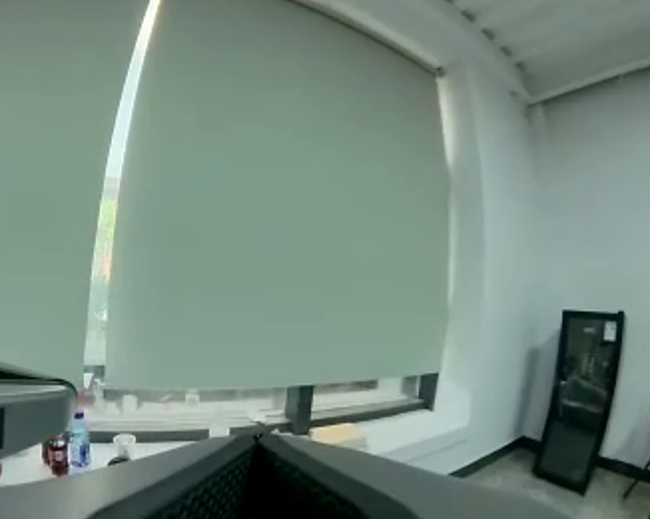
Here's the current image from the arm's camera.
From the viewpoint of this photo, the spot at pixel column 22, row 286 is 2.1 feet away.
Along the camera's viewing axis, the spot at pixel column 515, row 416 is 6.3 feet out.
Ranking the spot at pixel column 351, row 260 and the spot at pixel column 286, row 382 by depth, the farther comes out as the spot at pixel column 351, row 260.
